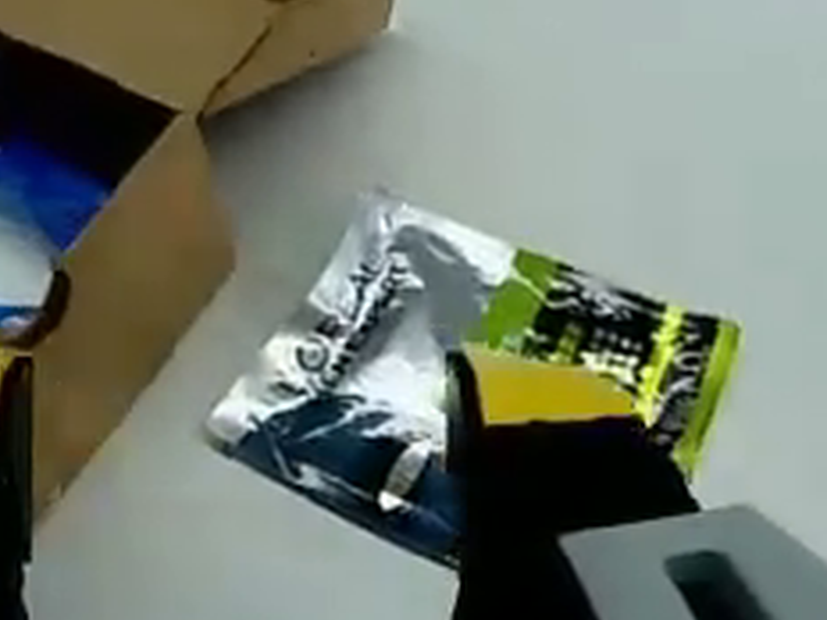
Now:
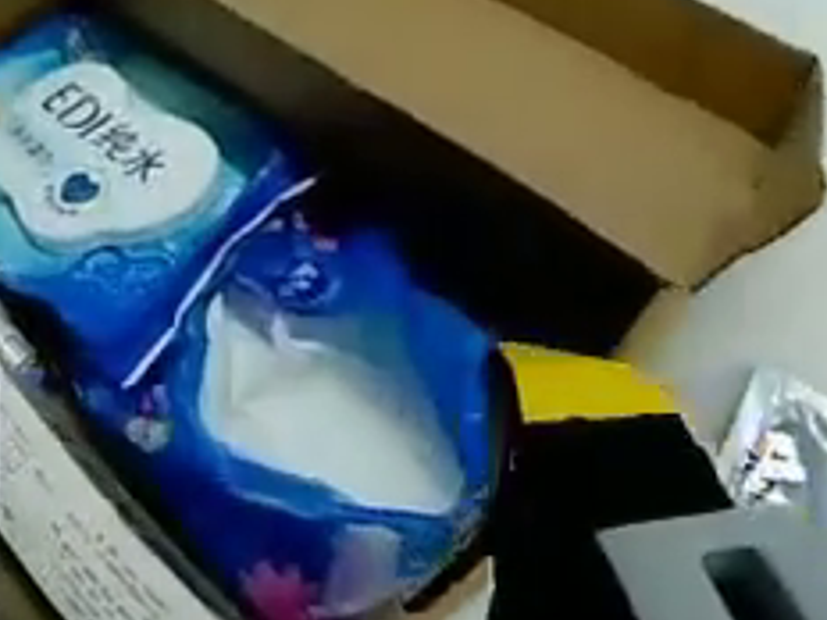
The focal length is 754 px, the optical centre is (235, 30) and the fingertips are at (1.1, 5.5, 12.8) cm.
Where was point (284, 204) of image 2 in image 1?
out of view
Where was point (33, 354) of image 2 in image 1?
out of view
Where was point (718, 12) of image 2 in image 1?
out of view
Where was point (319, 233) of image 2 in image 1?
out of view
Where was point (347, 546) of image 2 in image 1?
out of view
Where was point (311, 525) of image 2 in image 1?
out of view
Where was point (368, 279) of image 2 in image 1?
[17, 164]
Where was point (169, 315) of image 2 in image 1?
out of view
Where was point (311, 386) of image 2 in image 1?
out of view
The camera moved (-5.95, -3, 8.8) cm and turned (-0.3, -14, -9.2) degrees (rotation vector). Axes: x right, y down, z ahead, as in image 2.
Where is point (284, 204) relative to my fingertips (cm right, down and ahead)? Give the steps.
In image 1: out of view, so can't triangulate
Estimated depth ~ 22.9 cm
Right of the camera = (x - centre x) * depth / focal length = (284 - 235) * 22.9 / 754 = 1.5 cm
Down from the camera = (y - centre y) * depth / focal length = (204 - 30) * 22.9 / 754 = 5.3 cm
Offset = (right, down, depth) - fingertips = (1.5, 5.3, 22.9) - (1.1, 5.5, 12.8) = (0.4, -0.2, 10.1) cm
Is that point where the fingertips would close? no
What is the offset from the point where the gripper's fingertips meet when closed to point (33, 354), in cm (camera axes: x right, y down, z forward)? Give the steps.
In image 1: out of view, so can't triangulate
Estimated depth ~ 23.0 cm
Right of the camera ~ -6.8 cm
Down from the camera ~ 10.9 cm
Offset = (right, down, depth) - fingertips = (-6.8, 10.9, 23.0) - (1.1, 5.5, 12.8) = (-7.9, 5.4, 10.2) cm
Is that point where the fingertips would close? no
